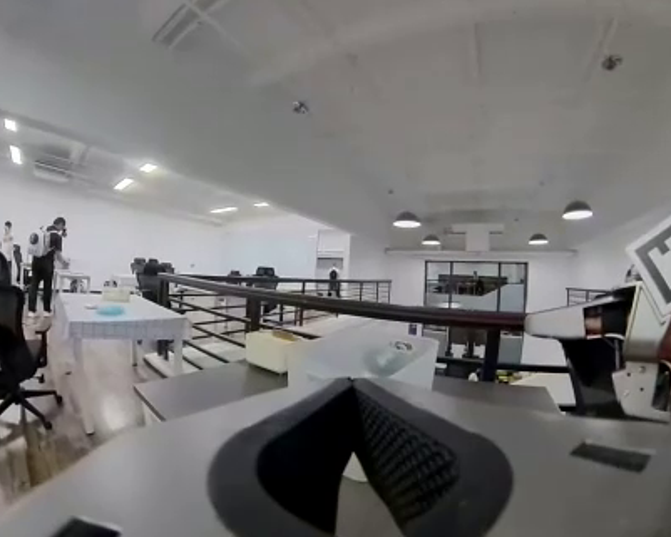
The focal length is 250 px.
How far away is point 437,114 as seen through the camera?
3071 mm

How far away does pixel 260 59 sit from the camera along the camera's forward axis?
7.105 ft

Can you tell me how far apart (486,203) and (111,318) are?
6.975 meters

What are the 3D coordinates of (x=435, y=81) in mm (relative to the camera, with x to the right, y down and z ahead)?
(1210, -2272, 2471)

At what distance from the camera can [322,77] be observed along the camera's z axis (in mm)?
2563

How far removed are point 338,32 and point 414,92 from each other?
1326 mm

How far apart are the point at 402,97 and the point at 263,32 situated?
6.216 feet

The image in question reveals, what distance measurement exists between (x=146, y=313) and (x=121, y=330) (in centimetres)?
29.9

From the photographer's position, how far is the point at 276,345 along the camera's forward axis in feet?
2.910

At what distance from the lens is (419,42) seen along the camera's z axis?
1959 millimetres

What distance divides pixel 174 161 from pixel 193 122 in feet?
1.507

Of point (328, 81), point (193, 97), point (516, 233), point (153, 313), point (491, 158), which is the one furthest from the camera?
point (516, 233)

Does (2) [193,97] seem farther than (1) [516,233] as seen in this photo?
No

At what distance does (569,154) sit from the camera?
3075 mm

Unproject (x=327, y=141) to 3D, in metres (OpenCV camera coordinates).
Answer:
(-0.149, -2.145, 3.941)

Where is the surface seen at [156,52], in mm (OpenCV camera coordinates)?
(-1704, -1996, 1604)

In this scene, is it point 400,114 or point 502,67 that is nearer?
point 502,67

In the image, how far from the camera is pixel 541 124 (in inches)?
106.82

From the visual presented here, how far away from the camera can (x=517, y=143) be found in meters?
3.263

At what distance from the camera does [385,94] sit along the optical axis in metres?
2.820

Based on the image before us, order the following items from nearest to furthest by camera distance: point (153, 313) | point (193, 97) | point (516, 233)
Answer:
point (153, 313) < point (193, 97) < point (516, 233)

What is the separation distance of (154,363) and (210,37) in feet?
10.817

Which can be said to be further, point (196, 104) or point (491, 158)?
point (491, 158)
